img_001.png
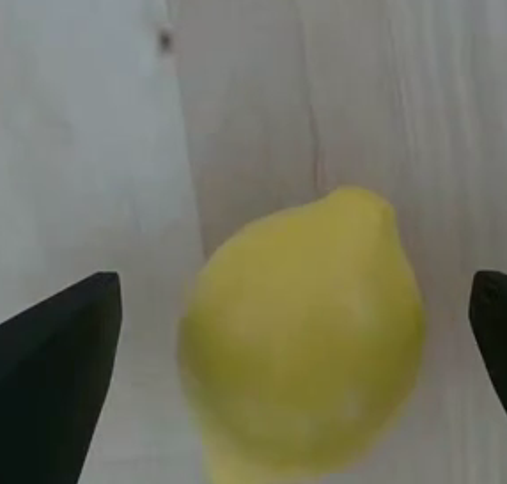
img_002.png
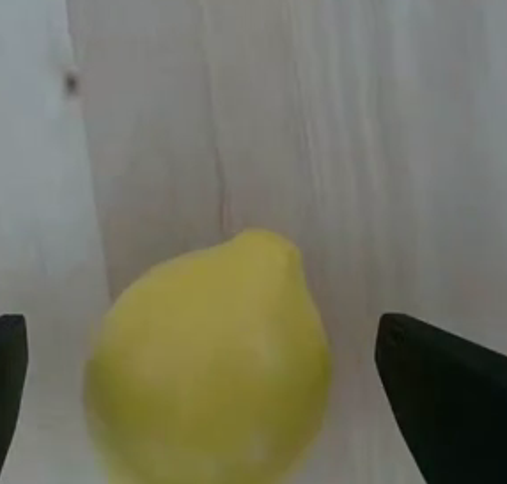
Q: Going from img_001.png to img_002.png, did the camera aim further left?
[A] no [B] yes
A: [A] no
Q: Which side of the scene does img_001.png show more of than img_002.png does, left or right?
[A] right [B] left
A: [B] left
